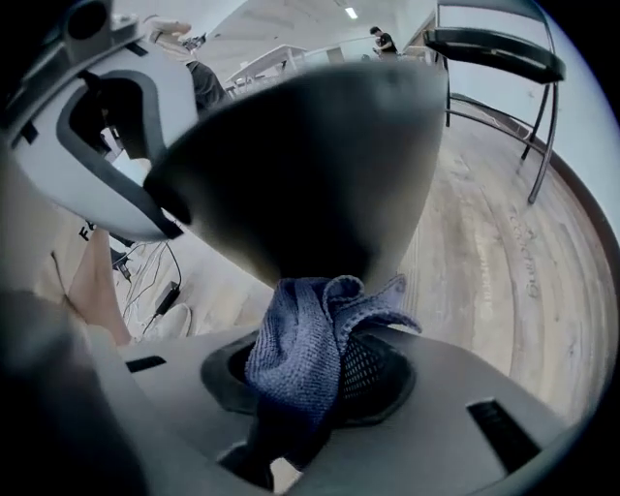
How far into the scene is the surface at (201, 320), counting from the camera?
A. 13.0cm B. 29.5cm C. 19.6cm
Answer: B. 29.5cm
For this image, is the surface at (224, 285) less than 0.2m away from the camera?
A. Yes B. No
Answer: B. No
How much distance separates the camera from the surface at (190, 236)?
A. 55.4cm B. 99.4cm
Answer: A. 55.4cm
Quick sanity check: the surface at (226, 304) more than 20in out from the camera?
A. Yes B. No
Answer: B. No
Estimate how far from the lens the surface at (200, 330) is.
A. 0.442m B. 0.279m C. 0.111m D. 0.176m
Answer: B. 0.279m
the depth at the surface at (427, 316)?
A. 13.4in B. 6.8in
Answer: B. 6.8in
